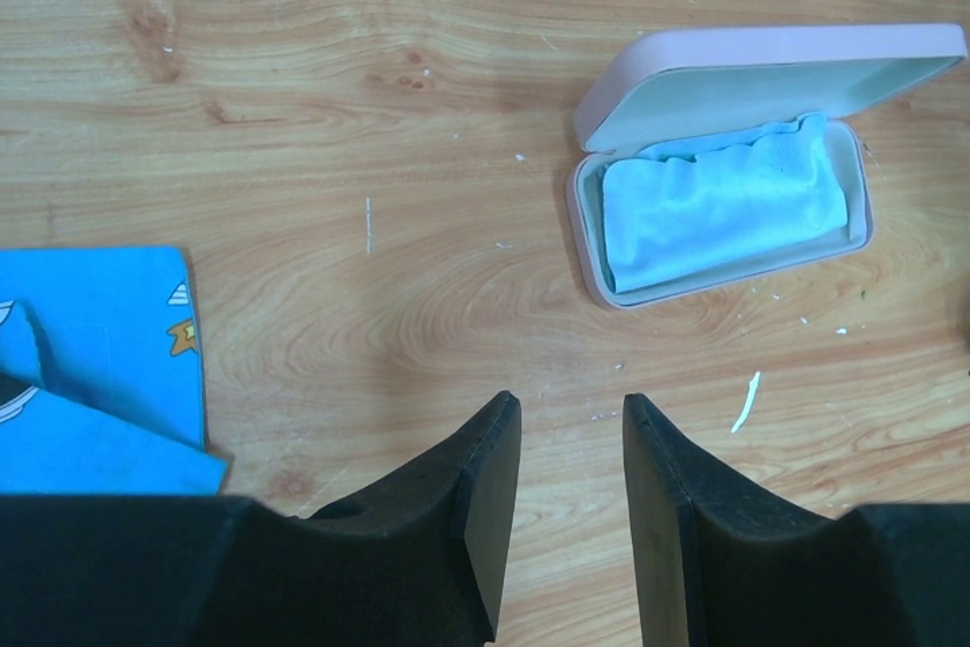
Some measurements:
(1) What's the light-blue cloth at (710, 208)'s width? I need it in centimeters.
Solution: It's about 5.8 cm across.
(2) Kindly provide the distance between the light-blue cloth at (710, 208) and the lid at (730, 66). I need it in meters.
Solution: That's roughly 0.090 m.
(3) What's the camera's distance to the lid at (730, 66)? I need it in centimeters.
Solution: Around 19.3 cm.
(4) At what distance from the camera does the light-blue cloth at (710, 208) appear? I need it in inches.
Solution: Roughly 10.9 in.
